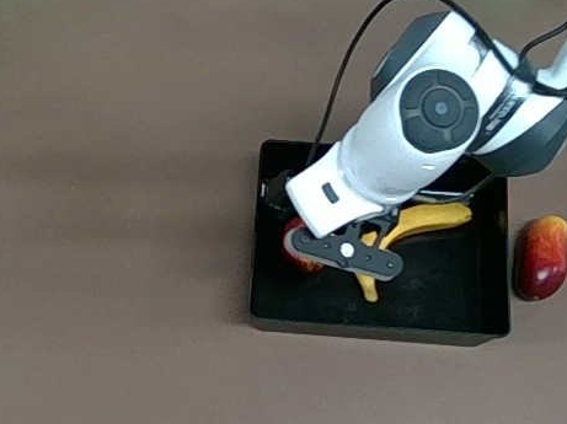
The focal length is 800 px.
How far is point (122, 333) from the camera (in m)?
1.077
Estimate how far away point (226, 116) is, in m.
1.182
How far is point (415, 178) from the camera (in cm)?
68.9
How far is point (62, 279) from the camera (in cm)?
110.2
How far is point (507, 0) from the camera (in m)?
1.242
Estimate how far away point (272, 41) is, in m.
1.217
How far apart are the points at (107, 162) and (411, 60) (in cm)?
57.1
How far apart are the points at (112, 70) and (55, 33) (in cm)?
11.1
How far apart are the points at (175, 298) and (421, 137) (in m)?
0.527
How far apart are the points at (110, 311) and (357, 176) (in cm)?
47.1
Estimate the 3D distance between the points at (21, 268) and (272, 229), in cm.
35.1
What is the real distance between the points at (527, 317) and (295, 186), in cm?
47.6
